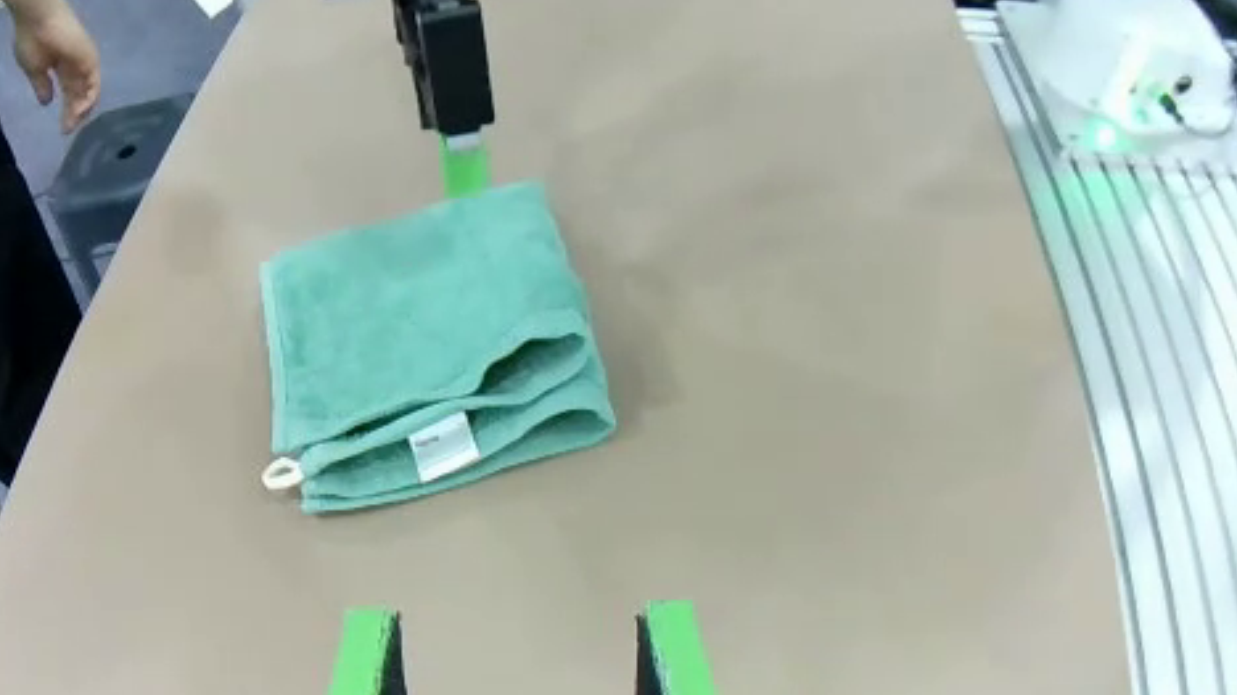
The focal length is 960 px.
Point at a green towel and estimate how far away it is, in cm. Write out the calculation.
Location: (432, 323)
Opposite edges: (274, 396), (585, 304)
Size in pixels = sqrt((585 - 274)^2 + (396 - 304)^2) = 324 px
Physical size ≈ 17.0 cm
Distance = focal length * physical size / size in pixels = 960 * 17.0 / 324 = 50.4 cm
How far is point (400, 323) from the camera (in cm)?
52.0
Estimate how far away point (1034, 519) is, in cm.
41.5
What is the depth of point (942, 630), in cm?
39.4
